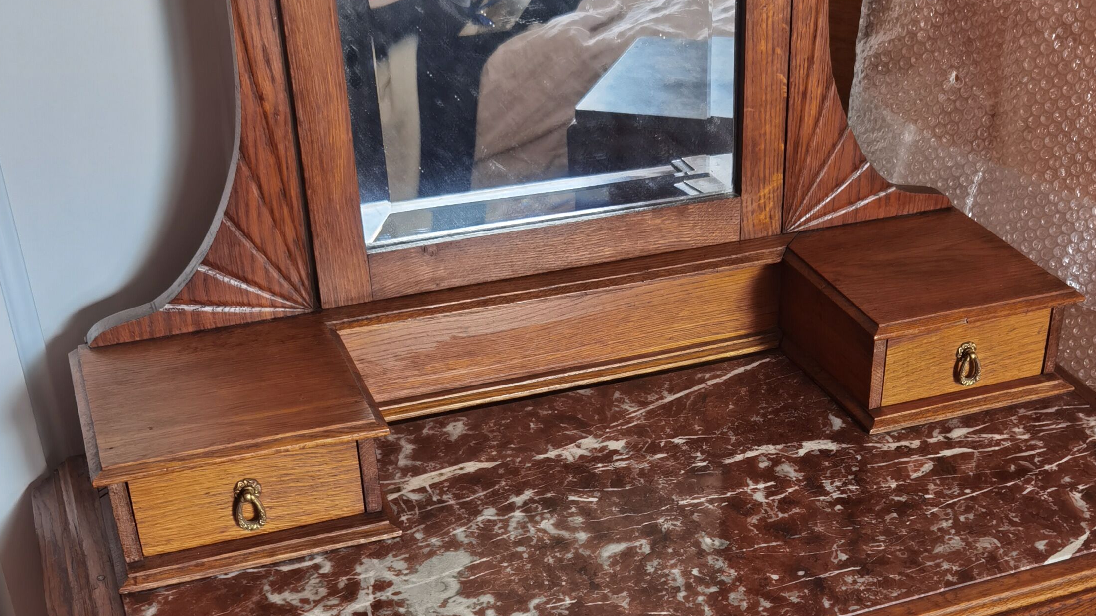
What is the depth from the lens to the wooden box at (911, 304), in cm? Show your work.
Edges: (779, 298), (1080, 298)
True span across the view ≈ 24.6 cm
Apparent span = 1080 − 779 = 301 px
Focal length ≈ 1470 px
Depth = focal length × true span / apparent span = 1470 × 24.6 / 301 = 120.1 cm
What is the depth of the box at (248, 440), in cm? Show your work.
Edges: (88, 469), (384, 422)
True span across the view ≈ 20.7 cm
Apparent span = √((384 − 88)² + (469 − 422)²) = 300 px
Depth = focal length × true span / apparent span = 1470 × 20.7 / 300 = 101.4 cm
